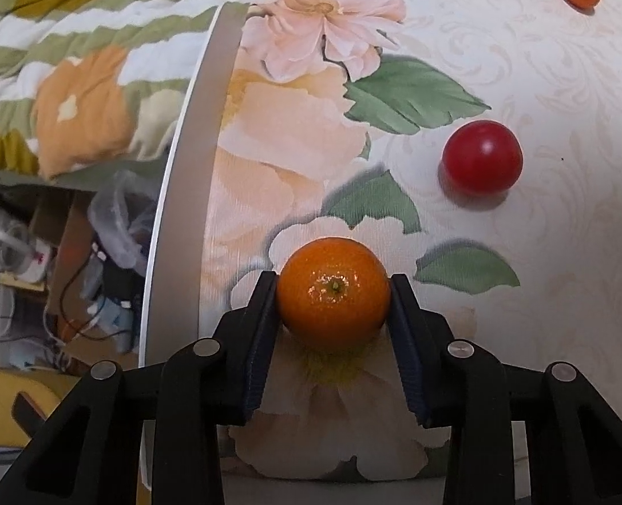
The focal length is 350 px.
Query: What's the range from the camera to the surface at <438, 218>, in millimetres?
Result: 136 mm
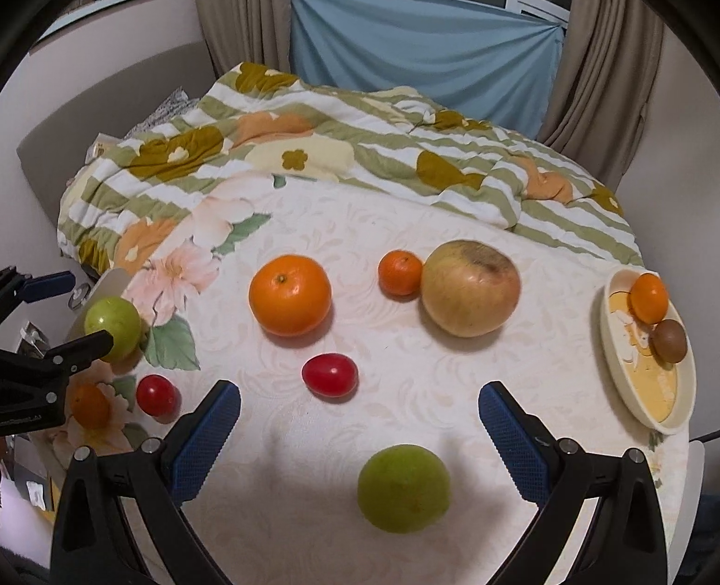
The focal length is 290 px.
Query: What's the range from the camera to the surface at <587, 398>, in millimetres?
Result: 176 mm
